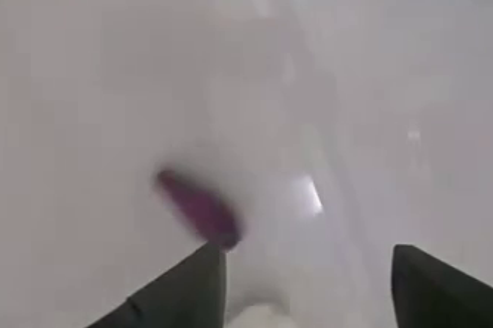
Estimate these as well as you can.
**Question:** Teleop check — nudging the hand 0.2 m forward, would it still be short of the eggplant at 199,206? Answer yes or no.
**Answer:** No

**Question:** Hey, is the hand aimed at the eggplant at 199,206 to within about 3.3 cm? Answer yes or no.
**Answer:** No

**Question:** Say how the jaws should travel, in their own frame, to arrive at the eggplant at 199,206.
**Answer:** Left 0.048 m, down 0.048 m, forward 0.135 m

